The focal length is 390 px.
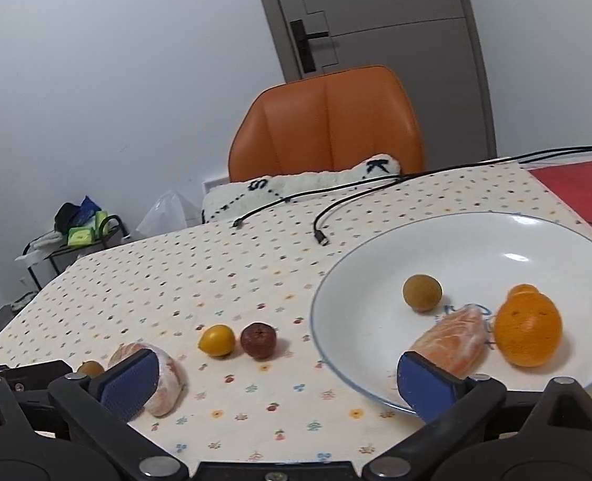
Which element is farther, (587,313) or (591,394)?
(587,313)

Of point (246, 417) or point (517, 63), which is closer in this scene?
point (246, 417)

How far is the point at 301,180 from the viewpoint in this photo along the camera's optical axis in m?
0.858

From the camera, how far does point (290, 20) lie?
1.498 m

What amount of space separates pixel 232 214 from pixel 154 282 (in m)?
0.444

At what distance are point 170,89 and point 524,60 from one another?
1.495m

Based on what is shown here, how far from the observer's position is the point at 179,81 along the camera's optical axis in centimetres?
164.3

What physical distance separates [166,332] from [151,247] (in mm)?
255

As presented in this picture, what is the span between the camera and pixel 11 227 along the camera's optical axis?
2017mm

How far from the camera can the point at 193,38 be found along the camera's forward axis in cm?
155.7

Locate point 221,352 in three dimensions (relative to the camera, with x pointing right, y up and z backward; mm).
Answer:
(-55, -83, -280)

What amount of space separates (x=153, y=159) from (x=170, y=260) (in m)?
1.478

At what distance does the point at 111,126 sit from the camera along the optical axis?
5.712 feet

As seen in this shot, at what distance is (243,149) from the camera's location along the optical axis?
941mm

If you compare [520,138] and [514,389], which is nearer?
[514,389]

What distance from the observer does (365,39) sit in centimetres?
151.5

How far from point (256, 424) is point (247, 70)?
1.652 meters

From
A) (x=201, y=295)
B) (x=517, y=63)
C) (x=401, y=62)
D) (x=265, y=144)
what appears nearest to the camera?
(x=201, y=295)

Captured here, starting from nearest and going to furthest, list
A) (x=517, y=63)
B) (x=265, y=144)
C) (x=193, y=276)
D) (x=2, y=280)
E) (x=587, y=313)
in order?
(x=587, y=313) → (x=193, y=276) → (x=265, y=144) → (x=517, y=63) → (x=2, y=280)

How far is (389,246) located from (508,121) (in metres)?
1.483

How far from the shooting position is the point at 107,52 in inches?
62.28

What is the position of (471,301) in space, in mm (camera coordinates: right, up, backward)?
(127, -42, -260)

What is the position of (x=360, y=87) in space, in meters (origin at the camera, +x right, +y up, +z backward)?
(0.148, 0.349, -0.839)
